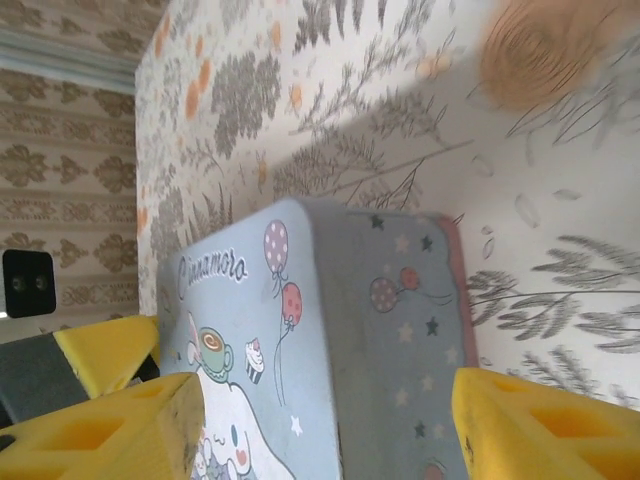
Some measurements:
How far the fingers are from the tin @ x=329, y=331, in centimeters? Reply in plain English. The straight-line distance between the gripper tips and the tin @ x=329, y=331 is 1.8 cm.
